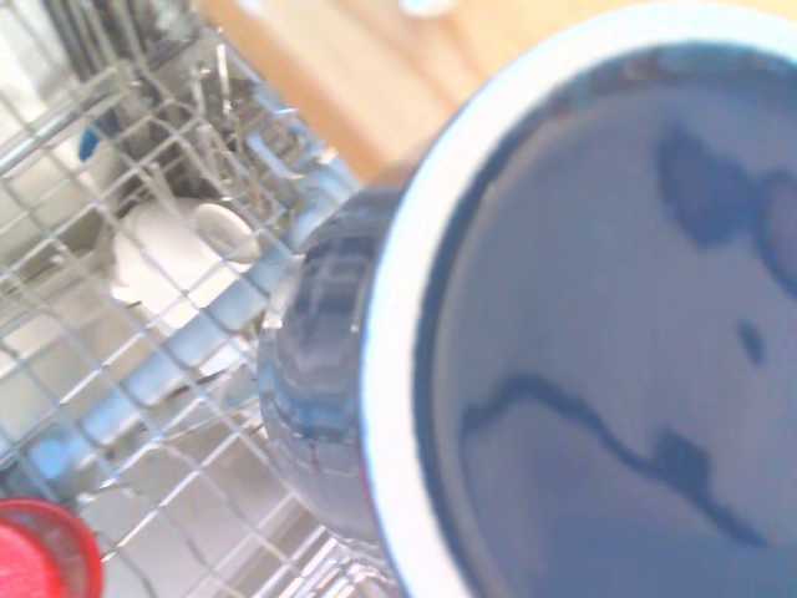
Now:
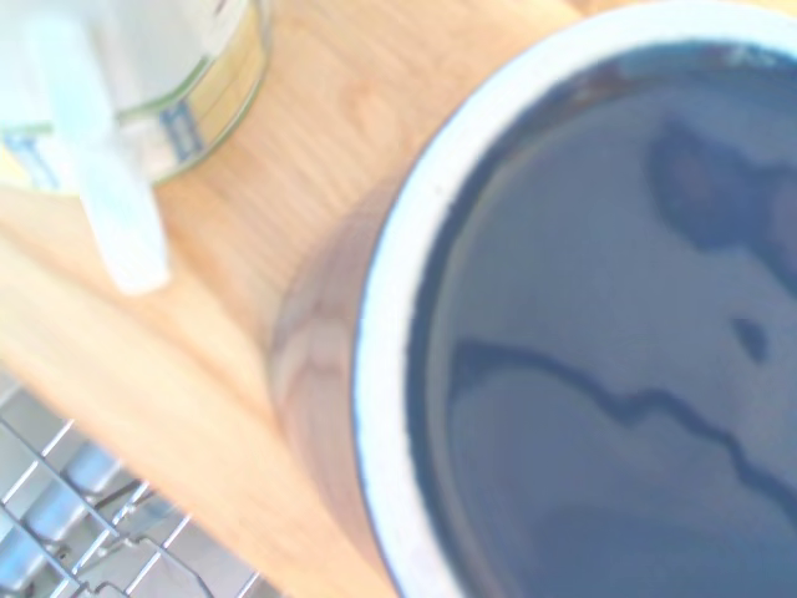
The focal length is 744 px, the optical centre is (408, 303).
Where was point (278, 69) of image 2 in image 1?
out of view
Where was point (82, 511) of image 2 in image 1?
[177, 384]
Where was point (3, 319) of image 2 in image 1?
[297, 44]
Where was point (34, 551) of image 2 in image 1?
[129, 413]
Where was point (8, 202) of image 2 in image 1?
out of view
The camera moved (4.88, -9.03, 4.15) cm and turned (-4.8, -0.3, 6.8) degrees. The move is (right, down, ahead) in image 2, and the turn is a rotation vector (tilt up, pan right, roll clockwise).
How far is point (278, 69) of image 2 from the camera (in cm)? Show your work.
In image 1: out of view, so can't triangulate
Depth by eye ≈ 18.4 cm
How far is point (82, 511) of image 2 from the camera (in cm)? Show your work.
In image 1: (177, 384)
Lens distortion: small
With the camera's turn undone = (177, 384) rotated by (4.8, 0.3, -6.8) degrees = (190, 348)
Shift in y = 348 - 511 = -163 px
Pixels from centre = 348 - 303 = 45 px
Depth = (focal length × move down - pixels from centre × move ahead) / shift = (744 × (-9.03) - 45 × 4.15) / (-163) = (-6718.32 - 186.75) / (-163) = -6905.07 / (-163) = 42.4 cm
